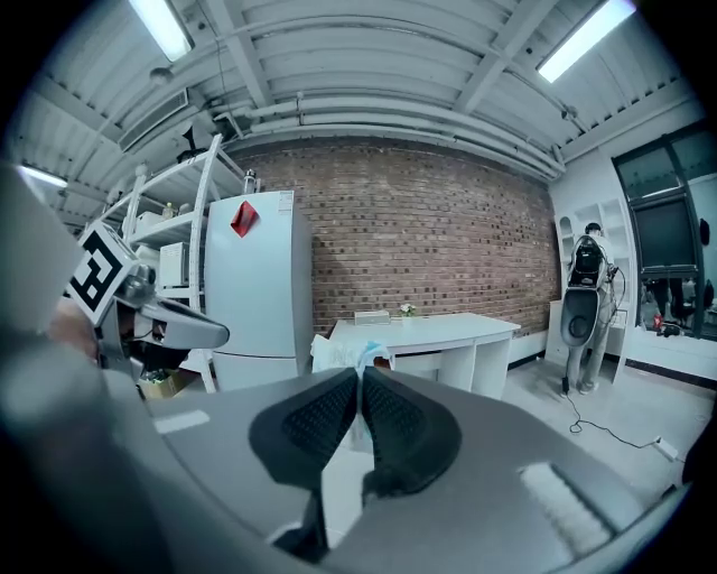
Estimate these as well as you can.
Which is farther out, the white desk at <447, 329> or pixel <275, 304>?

My answer is the white desk at <447, 329>.

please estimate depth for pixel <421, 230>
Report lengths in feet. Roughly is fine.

That's 5 feet.

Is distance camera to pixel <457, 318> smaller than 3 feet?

nope

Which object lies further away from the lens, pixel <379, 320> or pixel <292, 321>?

Pixel <379, 320> is further.

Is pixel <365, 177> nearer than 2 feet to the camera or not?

nope

